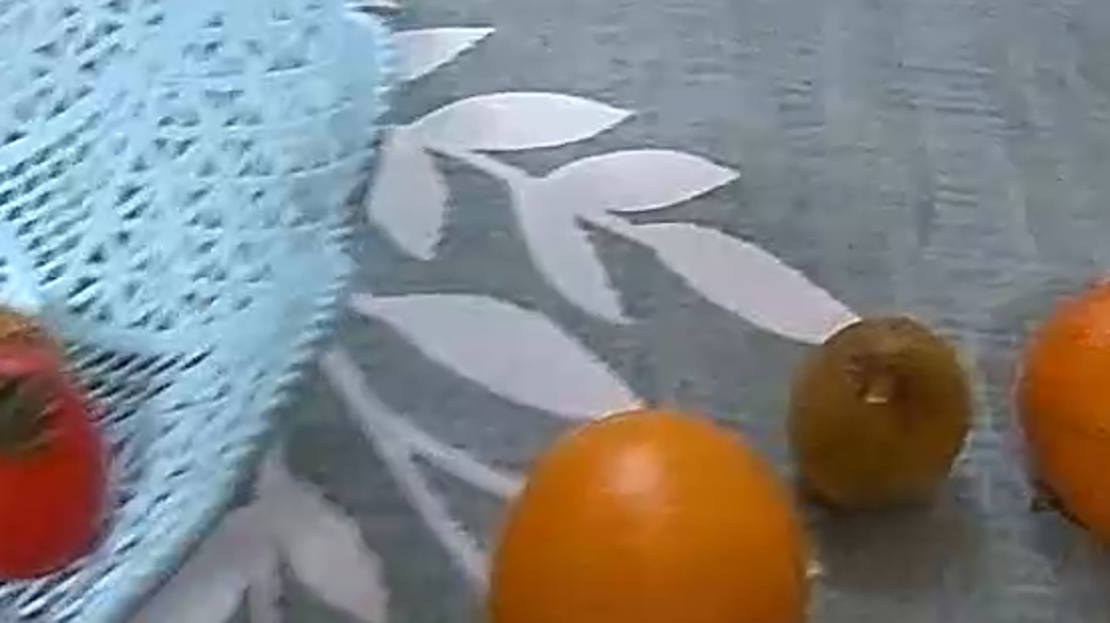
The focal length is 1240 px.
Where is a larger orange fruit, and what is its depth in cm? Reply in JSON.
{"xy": [648, 583], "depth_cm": 12.8}
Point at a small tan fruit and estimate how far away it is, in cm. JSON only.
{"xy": [883, 402], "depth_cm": 16.1}
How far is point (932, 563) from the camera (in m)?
0.17
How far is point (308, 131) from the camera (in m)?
0.16
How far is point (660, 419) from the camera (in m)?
0.14
